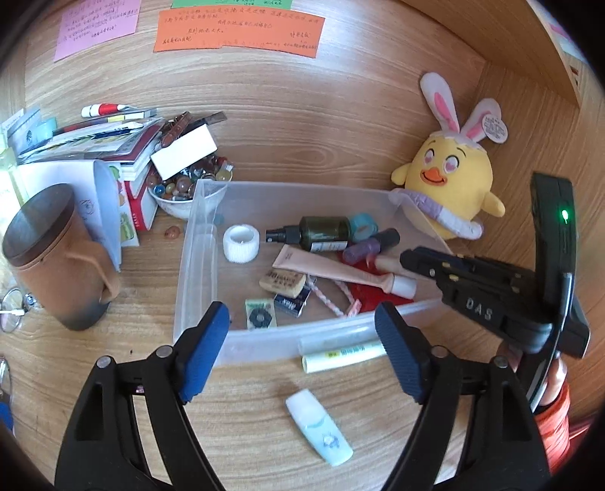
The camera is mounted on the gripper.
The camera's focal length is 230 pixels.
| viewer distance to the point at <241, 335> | 12.0 cm |
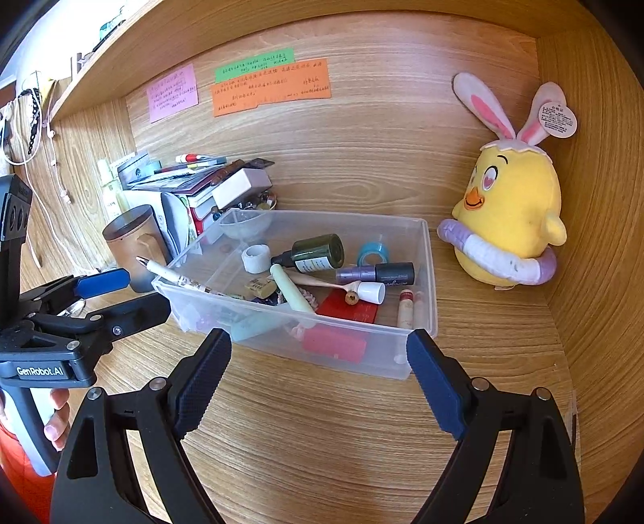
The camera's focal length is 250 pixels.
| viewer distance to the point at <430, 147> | 30.4 cm |
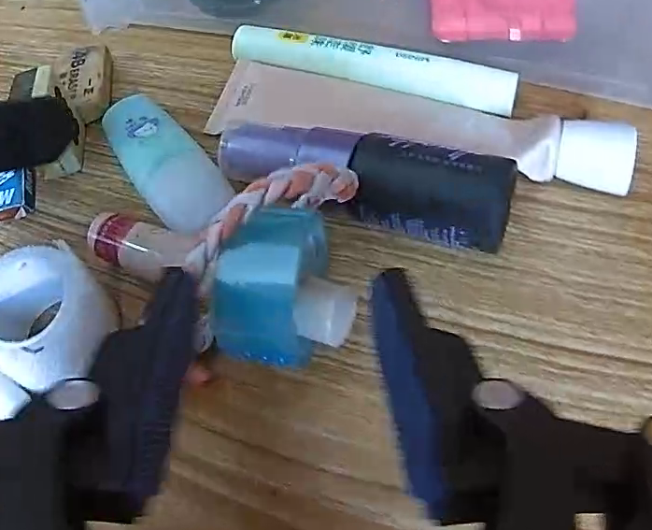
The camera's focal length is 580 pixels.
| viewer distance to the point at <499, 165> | 14.6 cm |
